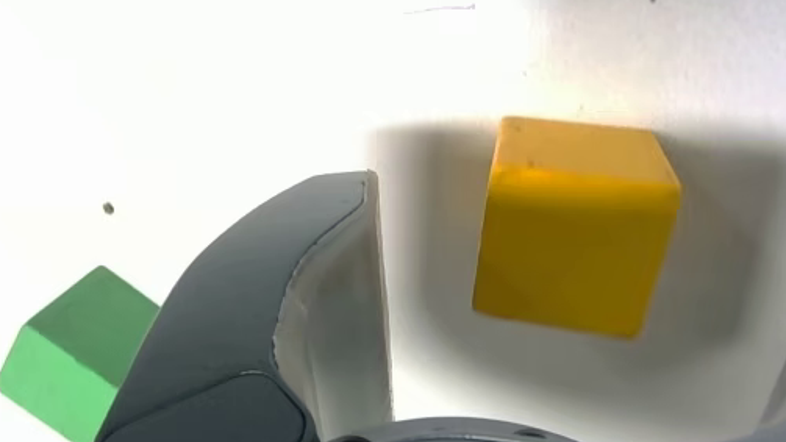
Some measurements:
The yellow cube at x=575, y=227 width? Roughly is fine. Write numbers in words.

forty millimetres

